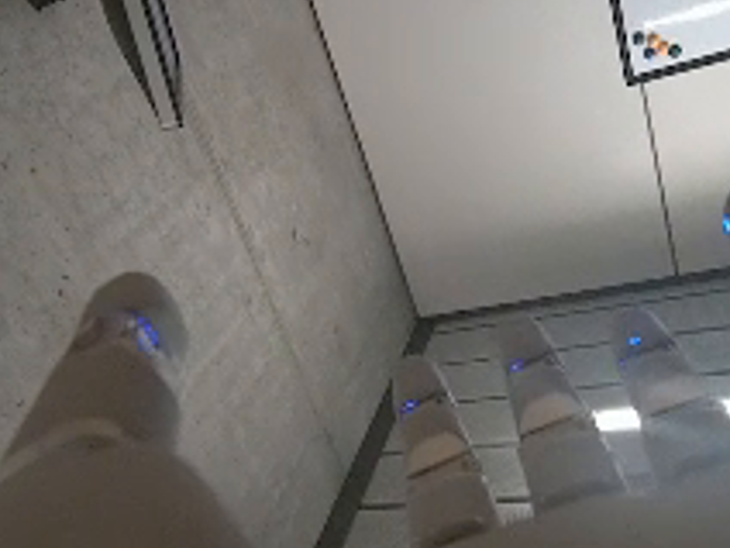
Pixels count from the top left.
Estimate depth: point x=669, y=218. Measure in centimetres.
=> Its depth is about 236.7cm.
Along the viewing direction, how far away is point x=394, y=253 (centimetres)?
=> 273.1cm or so.
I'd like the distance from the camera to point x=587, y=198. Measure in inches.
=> About 95.1in from the camera.
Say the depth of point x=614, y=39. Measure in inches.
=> Depth: 85.3in.
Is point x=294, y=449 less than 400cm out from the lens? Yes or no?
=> yes
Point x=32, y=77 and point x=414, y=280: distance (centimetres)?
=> Somewhere around 170.9cm.
